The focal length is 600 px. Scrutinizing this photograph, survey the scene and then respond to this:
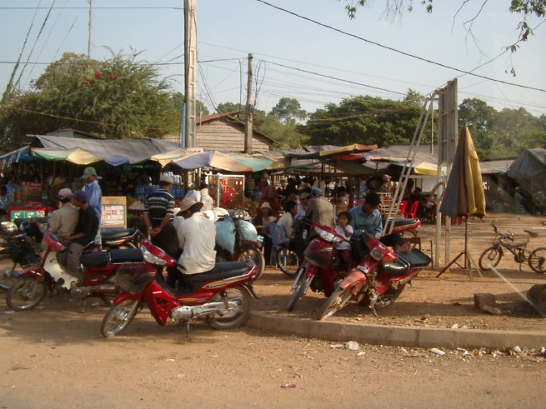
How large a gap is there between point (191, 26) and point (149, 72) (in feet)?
47.0

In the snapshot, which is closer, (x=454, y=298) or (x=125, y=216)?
(x=454, y=298)

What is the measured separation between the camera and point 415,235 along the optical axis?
10.5 metres

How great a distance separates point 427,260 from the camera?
760cm

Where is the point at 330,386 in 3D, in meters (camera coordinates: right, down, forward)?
(0.49, 1.55, 5.10)

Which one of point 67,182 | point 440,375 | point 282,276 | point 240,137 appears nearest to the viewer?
point 440,375

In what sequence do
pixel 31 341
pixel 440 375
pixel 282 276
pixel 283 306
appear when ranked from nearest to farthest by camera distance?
pixel 440 375 < pixel 31 341 < pixel 283 306 < pixel 282 276

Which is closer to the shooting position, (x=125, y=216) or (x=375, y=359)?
(x=375, y=359)

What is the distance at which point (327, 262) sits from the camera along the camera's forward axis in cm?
721

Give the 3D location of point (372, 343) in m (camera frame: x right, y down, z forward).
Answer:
(1.07, 1.50, 6.47)

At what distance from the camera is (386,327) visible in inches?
253

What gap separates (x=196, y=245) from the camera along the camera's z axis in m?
6.82

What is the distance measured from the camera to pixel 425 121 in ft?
31.3

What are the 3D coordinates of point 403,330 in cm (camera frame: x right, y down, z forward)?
(138, 134, 636)

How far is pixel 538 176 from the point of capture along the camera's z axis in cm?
807

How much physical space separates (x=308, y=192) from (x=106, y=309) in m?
9.51

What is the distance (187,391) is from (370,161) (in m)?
13.0

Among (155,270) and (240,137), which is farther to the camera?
(240,137)

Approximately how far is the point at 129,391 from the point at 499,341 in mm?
3678

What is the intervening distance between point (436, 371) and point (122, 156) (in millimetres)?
11144

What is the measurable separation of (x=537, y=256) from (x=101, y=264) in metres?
7.12

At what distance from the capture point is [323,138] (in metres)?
39.5

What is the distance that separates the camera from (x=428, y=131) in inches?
1247
